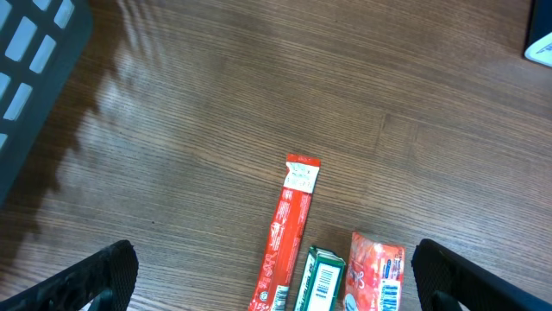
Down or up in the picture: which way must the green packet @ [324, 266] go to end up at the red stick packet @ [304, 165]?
up

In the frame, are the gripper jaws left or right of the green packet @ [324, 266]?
left

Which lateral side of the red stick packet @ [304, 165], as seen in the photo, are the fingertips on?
left

